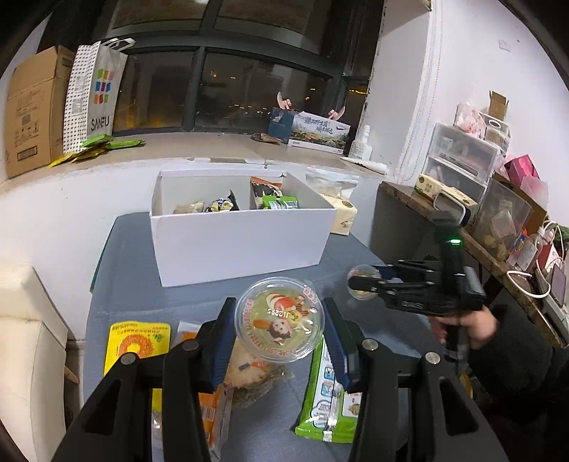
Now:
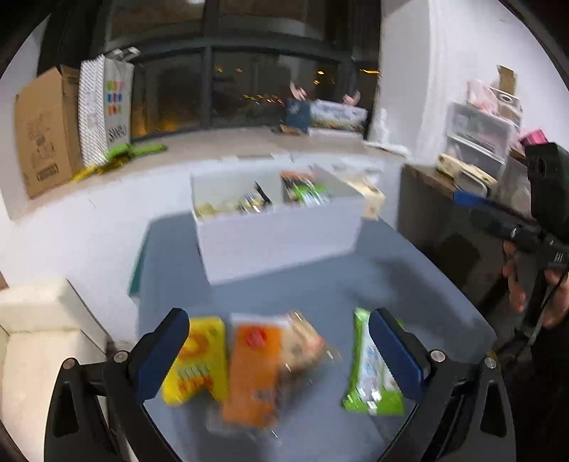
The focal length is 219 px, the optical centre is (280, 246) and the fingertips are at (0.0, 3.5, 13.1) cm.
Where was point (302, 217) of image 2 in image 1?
[265, 223]
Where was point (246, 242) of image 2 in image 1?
[201, 245]
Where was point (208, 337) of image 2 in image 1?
[153, 342]
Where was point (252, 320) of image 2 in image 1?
[198, 328]
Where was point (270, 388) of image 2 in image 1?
[212, 405]
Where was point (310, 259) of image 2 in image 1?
[272, 270]
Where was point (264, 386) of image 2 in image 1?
[206, 401]
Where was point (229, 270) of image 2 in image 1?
[184, 273]
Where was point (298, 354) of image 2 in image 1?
[245, 368]
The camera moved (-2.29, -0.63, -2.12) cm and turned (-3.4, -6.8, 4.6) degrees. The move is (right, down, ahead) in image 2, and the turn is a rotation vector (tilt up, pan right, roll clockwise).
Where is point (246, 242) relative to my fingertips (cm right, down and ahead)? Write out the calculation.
Match in image 1: (201, 245)
Lens distortion: too large to triangulate
Depth by eye ≈ 31.1 cm
Right of the camera = (x − centre x) × depth / focal length = (246 − 280) × 31.1 / 219 = -4.8 cm
Down from the camera = (y − centre y) × depth / focal length = (242 − 246) × 31.1 / 219 = -0.6 cm
Offset = (right, down, depth) − fingertips = (-4.8, -0.6, 31.1) − (0.0, 3.5, 13.1) = (-4.8, -4.1, 18.0) cm
Between the fingers? no
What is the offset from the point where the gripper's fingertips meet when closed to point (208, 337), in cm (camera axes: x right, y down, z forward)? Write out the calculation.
Match in image 1: (153, 342)
Lens distortion: too large to triangulate
Depth by eye ≈ 24.8 cm
Right of the camera ≈ -9.0 cm
Down from the camera ≈ 11.4 cm
Offset = (right, down, depth) − fingertips = (-9.0, 11.4, 24.8) − (0.0, 3.5, 13.1) = (-9.0, 7.9, 11.7) cm
Between the fingers? no
